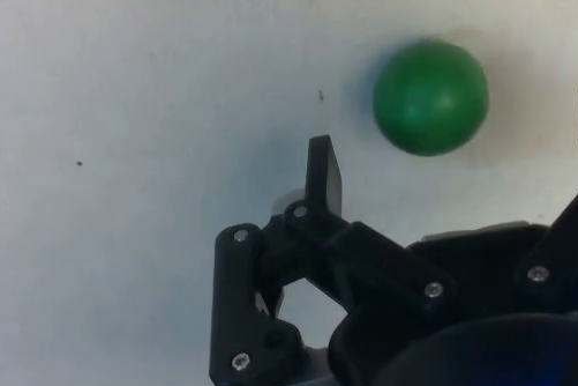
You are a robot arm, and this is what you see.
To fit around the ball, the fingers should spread 0.043 m.
